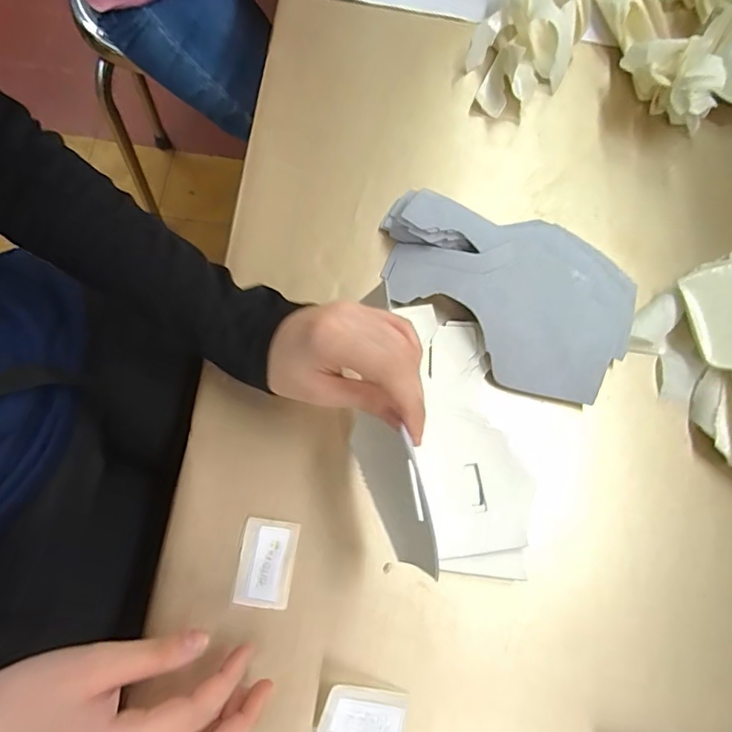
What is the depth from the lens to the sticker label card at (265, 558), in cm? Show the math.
Edges: (272, 519), (257, 608)
Actual size parallel to the image plane ≈ 6.1 cm
Size in pixels = sqrt((272 - 257)^2 + (608 - 519)^2) = 90 px
Focal length ≈ 490 px
Distance from the camera = focal length * actual size / size in pixels = 490 * 6.1 / 90 = 33.2 cm
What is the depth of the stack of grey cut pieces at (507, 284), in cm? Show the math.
Edges: (390, 208), (621, 359)
Actual size parallel to the image plane ≈ 21.6 cm
Size in pixels = sqrt((621 - 390)^2 + (359 - 208)^2) = 276 px
Distance from the camera = focal length * actual size / size in pixels = 490 * 21.6 / 276 = 38.3 cm
